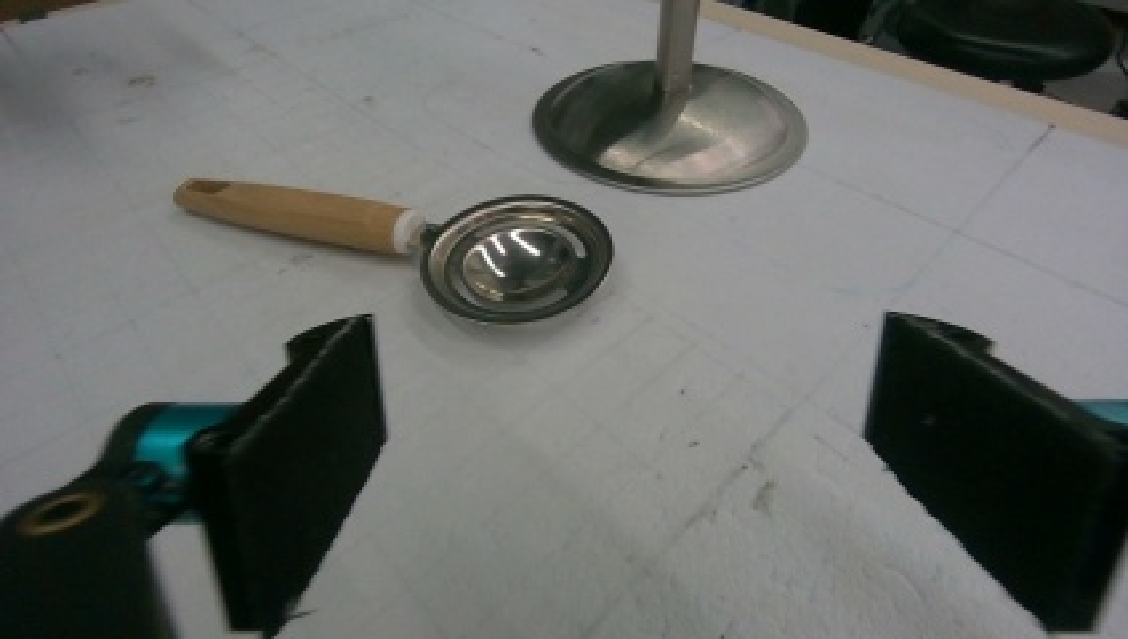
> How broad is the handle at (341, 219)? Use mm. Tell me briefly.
A grasp on the handle at (341, 219) requires a jaw opening of about 19 mm.
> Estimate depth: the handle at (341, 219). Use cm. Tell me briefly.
The distance between the lens and the handle at (341, 219) is 22.9 cm.
